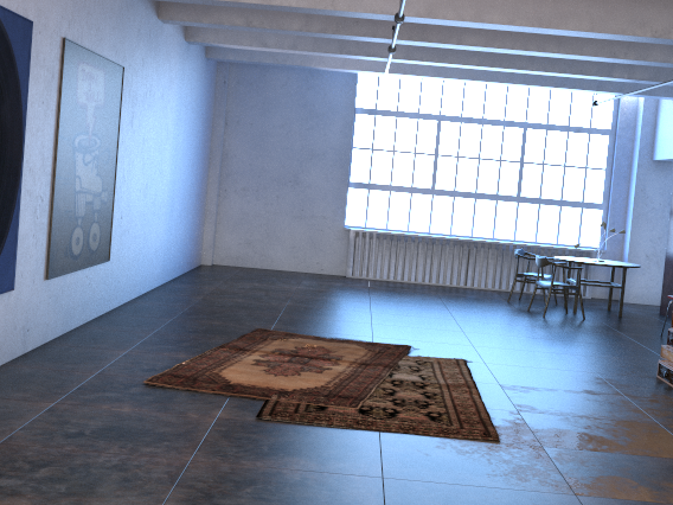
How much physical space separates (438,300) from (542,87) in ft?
13.0

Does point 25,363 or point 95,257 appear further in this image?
point 95,257

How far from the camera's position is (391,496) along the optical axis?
18.6 ft

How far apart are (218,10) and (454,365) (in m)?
5.72

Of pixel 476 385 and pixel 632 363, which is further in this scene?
pixel 632 363

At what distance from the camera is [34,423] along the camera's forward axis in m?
6.54

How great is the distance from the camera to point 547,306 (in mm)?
16444

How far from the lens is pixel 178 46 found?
14469 millimetres

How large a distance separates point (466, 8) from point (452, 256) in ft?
25.6

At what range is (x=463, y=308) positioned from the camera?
49.4ft

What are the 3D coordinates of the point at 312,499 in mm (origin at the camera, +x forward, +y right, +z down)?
(5475, -124, 1285)

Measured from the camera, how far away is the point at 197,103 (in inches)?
650

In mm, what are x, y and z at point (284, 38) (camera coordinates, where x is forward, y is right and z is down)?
(14932, -736, -3050)

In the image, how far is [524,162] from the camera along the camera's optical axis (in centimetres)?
1860

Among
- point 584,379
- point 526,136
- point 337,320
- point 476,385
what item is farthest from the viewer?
point 526,136

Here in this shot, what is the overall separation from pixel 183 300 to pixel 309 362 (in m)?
4.21

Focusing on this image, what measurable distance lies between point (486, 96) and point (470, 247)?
2693 millimetres

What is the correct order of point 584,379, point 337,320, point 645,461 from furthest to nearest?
point 337,320 → point 584,379 → point 645,461

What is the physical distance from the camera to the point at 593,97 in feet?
60.7

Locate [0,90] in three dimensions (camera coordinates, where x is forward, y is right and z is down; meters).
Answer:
(7.64, -2.44, -1.18)

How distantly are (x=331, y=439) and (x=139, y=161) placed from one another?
22.0ft

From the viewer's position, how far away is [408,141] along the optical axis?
18634 mm
